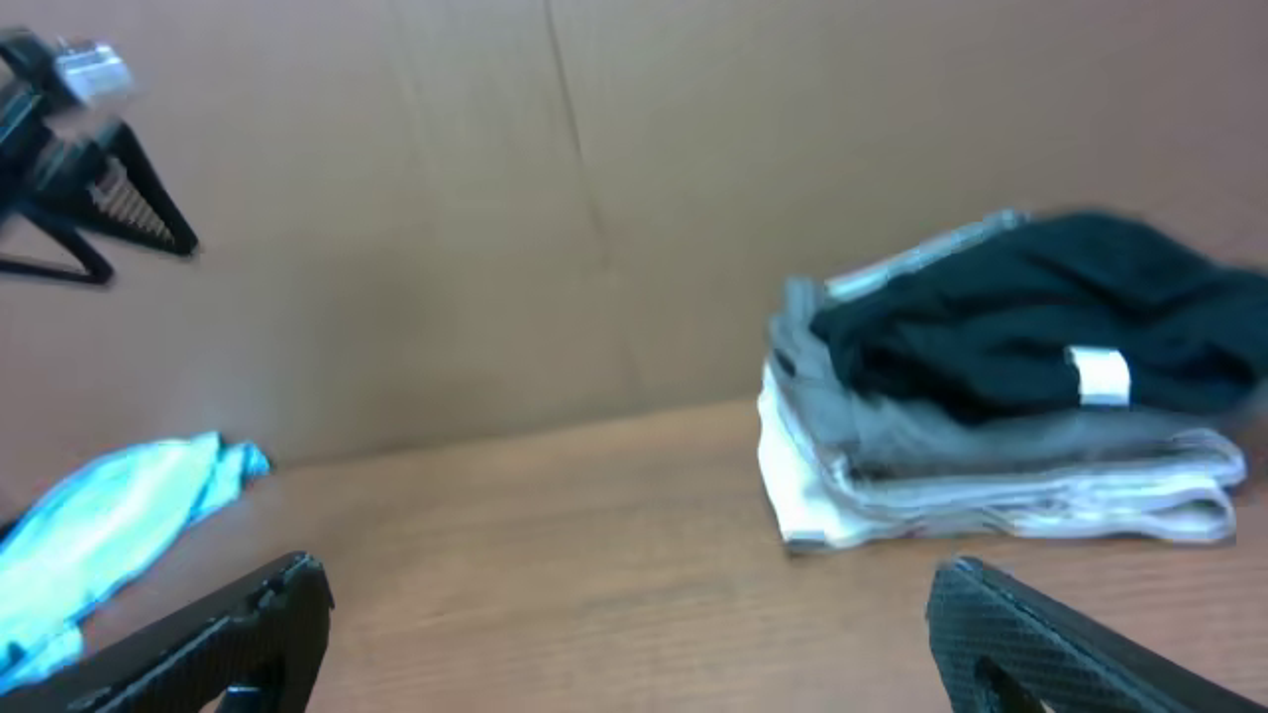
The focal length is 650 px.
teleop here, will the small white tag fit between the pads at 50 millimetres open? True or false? True.
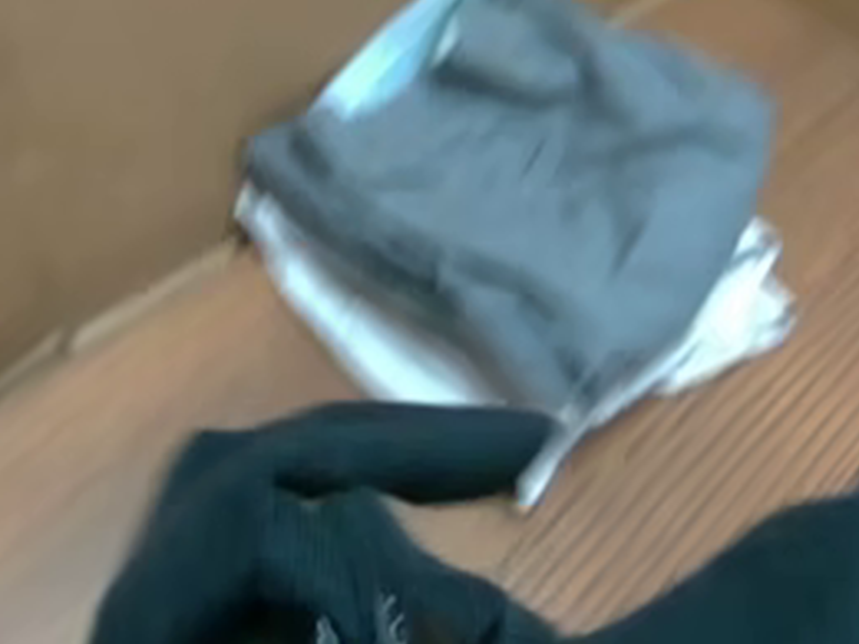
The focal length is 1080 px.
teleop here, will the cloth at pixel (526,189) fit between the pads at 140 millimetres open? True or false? False.
